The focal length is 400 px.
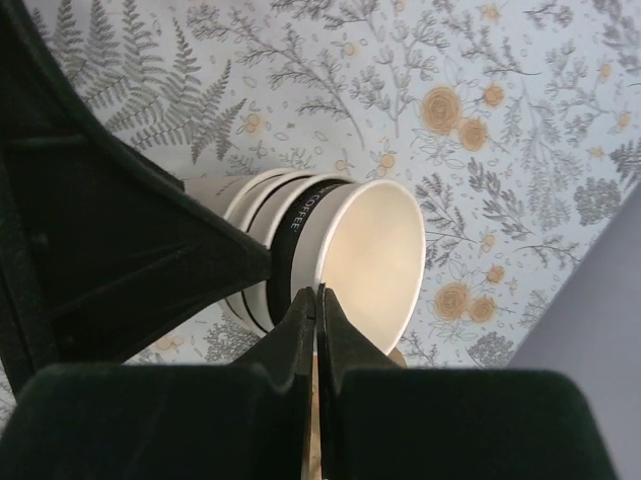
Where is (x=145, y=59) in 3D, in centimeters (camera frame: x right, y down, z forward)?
(-11.9, -12.3, 27.1)

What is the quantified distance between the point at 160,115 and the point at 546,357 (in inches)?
17.92

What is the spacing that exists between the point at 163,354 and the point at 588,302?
440 mm

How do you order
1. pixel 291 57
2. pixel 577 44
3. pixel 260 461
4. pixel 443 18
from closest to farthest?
pixel 260 461 → pixel 291 57 → pixel 443 18 → pixel 577 44

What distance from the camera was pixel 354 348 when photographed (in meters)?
0.088

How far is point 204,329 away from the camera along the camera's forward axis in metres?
0.324

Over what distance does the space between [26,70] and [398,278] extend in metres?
0.166

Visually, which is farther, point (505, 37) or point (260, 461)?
point (505, 37)

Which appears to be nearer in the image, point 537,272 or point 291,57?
point 291,57

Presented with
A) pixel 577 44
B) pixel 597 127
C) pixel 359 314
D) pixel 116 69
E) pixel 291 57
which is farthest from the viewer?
pixel 597 127

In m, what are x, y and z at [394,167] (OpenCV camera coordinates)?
(0.063, -0.062, 0.344)

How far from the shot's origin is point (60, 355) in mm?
98

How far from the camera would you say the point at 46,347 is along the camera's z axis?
93 millimetres

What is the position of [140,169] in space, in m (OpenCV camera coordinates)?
(-0.046, -0.018, 0.102)

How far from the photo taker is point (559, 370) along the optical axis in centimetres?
42.5

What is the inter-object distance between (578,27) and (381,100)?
0.693 feet

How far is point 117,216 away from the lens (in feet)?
0.351

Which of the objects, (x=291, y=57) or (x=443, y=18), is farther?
(x=443, y=18)

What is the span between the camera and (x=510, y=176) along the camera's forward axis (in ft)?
1.254

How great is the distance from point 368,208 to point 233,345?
0.207m

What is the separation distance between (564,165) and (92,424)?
46.2cm

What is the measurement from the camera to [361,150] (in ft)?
1.088

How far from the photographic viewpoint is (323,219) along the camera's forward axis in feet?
0.497
